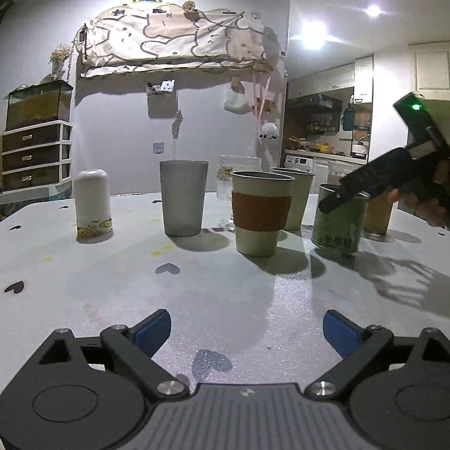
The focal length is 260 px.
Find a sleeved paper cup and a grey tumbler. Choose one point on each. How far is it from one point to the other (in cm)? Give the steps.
Sleeved paper cup: pixel (260, 215), depth ≈ 31.1 cm
Grey tumbler: pixel (183, 197), depth ≈ 36.3 cm
Offset across the image ≈ 11.4 cm
Depth offset = 36.3 − 31.1 = 5.2 cm
Straight-line distance = √(offset across the image² + depth offset²) = √(11.4² + 5.2²) = 12.5 cm
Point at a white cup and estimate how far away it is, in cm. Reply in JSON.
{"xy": [92, 205], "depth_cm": 35.2}
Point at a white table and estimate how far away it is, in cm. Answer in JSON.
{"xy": [108, 294], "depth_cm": 22.7}
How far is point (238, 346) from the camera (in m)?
0.18
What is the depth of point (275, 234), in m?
0.33
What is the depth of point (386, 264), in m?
0.35
